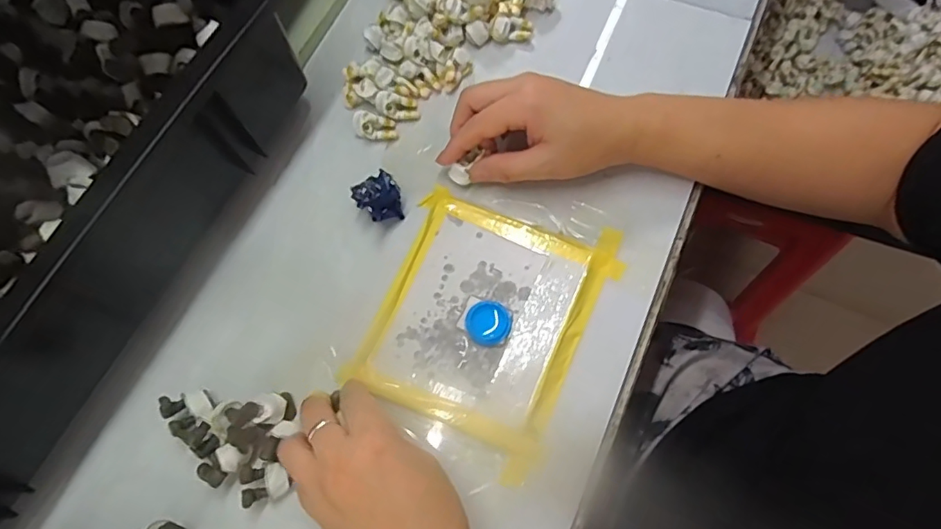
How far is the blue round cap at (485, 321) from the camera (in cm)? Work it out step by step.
Edges: (463, 323), (512, 323)
Actual span ~ 3.3 cm
Span in pixels = 512 - 463 = 49 px
Focal length ~ 520 px
Distance from the camera = focal length * actual span / span in pixels = 520 * 3.3 / 49 = 35.0 cm
